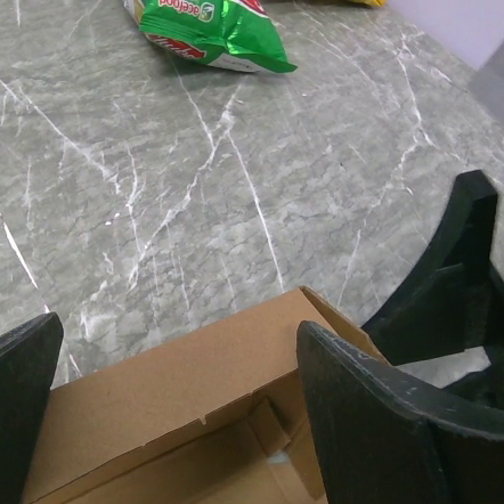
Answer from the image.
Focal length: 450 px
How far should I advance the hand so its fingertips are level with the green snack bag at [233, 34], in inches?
About 14 inches along the axis.
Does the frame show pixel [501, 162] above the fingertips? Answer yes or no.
Yes.
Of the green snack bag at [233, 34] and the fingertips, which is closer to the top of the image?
The green snack bag at [233, 34] is nearer the top of the image than the fingertips.
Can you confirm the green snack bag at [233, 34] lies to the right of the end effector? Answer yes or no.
yes
